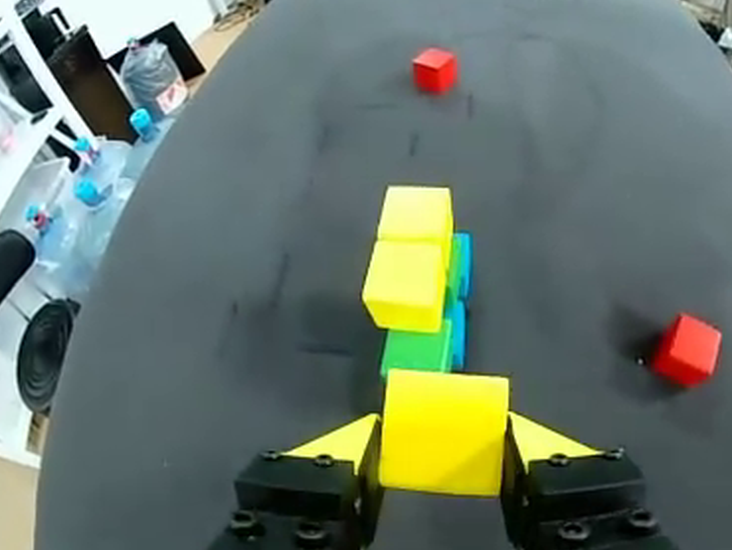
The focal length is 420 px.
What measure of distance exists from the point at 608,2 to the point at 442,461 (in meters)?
0.624

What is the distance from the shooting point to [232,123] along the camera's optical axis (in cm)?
41.4

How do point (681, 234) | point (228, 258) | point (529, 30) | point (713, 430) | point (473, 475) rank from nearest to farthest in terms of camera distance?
point (473, 475) < point (713, 430) < point (681, 234) < point (228, 258) < point (529, 30)

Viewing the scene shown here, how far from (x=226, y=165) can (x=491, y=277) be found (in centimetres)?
27.0

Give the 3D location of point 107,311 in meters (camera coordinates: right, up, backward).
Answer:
(-0.238, -0.034, -0.326)

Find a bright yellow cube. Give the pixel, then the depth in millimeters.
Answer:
[446,420], 96 millimeters

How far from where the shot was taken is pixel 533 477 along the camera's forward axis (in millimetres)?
74

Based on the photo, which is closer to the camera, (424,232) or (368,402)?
(424,232)

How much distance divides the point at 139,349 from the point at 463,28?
476mm

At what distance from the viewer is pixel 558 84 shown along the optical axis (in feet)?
1.134

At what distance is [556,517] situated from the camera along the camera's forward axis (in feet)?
0.218

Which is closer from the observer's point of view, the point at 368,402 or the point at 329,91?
the point at 368,402

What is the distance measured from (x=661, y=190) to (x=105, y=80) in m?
1.984

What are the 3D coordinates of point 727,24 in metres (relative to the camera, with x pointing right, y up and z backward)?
(1.631, 1.202, -1.123)

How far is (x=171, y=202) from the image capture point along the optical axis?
0.373 meters

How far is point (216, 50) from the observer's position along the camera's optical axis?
2.143m

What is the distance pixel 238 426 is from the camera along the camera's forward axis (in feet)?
0.828

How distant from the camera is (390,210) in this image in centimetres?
19.4
